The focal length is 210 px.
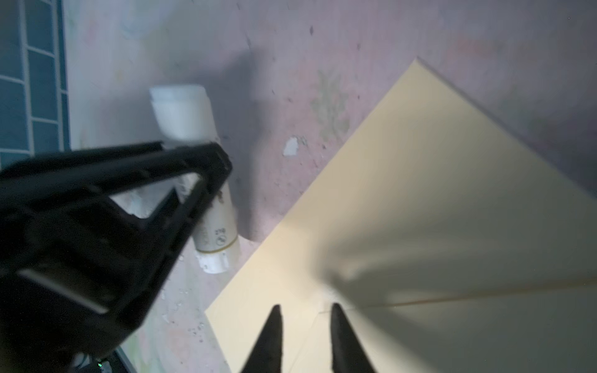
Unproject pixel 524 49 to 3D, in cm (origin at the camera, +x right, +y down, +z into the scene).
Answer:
(7.3, -4.6, 7.0)

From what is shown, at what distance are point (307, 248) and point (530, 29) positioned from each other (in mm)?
120

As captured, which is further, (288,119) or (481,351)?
(288,119)

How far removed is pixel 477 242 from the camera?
0.260 ft

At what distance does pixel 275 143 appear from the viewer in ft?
0.428

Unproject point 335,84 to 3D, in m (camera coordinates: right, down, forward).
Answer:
(0.016, -0.052, 0.106)

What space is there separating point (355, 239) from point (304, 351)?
0.248 feet

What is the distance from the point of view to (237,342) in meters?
0.163

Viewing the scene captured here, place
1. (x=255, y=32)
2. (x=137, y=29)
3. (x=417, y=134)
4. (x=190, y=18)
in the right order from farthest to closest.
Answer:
(x=137, y=29) > (x=190, y=18) > (x=255, y=32) > (x=417, y=134)

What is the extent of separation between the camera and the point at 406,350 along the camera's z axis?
3.75 inches

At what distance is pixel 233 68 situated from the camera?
0.147 metres

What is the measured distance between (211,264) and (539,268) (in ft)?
0.475

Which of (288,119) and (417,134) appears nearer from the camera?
(417,134)

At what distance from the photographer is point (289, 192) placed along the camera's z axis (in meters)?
0.126

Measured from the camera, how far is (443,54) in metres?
0.082

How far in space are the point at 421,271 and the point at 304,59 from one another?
115 millimetres

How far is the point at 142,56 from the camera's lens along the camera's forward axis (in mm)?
224

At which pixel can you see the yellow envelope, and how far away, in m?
[420, 193], 0.089 m
